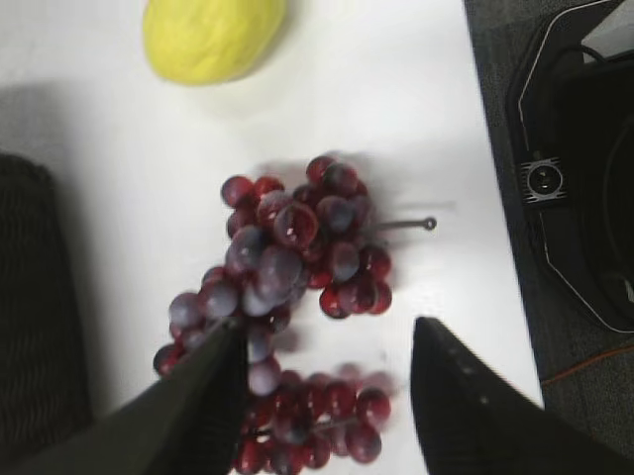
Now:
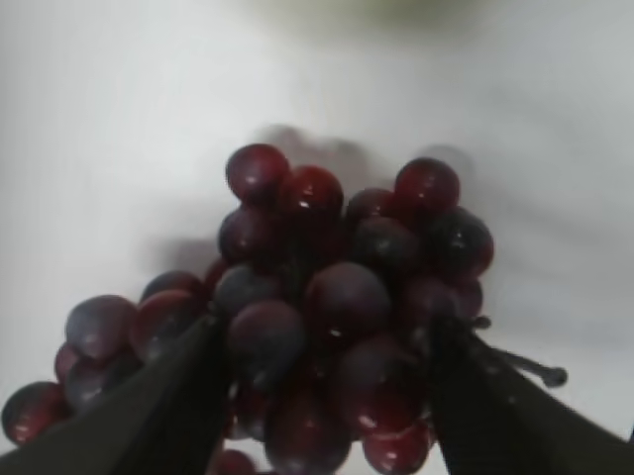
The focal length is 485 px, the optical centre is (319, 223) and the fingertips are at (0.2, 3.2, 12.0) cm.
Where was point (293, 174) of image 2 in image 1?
[254, 184]
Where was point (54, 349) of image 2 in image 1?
[167, 327]
